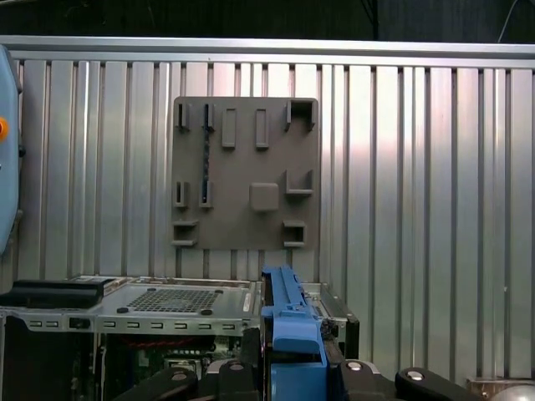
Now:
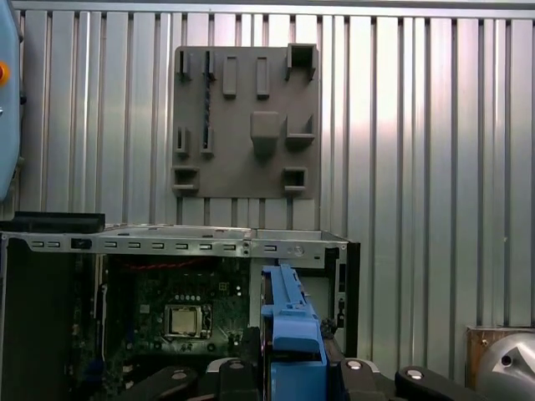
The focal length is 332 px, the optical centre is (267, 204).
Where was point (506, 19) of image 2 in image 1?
[505, 69]
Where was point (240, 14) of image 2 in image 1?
[239, 63]
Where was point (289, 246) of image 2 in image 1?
hidden
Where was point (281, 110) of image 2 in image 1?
[280, 163]
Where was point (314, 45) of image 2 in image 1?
[314, 99]
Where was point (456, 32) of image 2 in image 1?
[456, 81]
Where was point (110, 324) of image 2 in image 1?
[109, 385]
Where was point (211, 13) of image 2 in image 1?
[210, 62]
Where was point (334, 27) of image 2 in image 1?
[334, 75]
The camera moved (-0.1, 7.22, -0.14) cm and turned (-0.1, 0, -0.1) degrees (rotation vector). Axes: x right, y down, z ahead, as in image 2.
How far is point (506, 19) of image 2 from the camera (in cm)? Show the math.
In image 1: (505, 69)
Lens distortion: small
Without the rotation = (505, 69) rotated by (0.1, 0, 0.1) degrees = (505, 69)
Disparity in y = 69 − 19 = 50 px
Pixels from centre = 69 − 204 = -135 px
Depth = (focal length × move down − pixels from centre × move ahead) / disparity = (332 × 7.22 − (-135) × (-0.14)) / 50 = (2397.04 − 18.9) / 50 = 2378.14 / 50 = 47.6 cm
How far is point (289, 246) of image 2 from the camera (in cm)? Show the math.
In image 1: hidden, so can't triangulate
Depth by eye ≈ 30.6 cm
